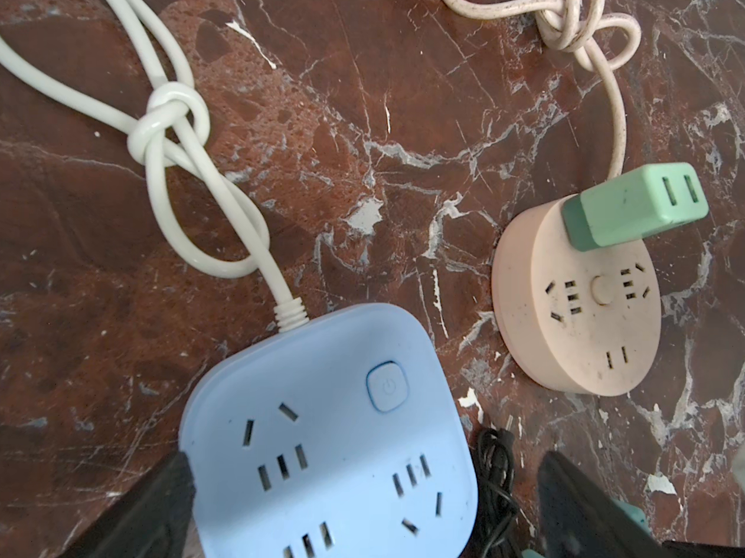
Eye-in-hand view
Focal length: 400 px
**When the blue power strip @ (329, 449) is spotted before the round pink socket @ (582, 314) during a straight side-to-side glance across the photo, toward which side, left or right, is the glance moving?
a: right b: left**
a

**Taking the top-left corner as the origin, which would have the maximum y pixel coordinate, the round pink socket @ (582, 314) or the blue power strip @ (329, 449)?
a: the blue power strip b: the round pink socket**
a

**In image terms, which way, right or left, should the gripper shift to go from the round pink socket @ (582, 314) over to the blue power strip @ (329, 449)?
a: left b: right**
a

